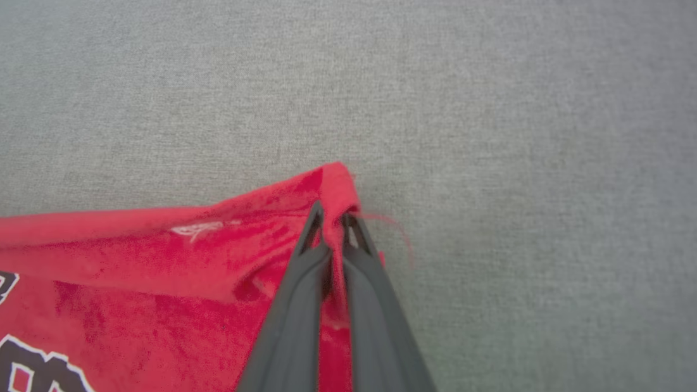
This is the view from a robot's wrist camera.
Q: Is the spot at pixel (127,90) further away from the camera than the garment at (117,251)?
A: yes
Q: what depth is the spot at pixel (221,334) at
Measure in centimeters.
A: 14.2 cm
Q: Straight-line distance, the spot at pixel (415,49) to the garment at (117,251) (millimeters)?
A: 200 mm
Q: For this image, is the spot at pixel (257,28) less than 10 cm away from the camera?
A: no
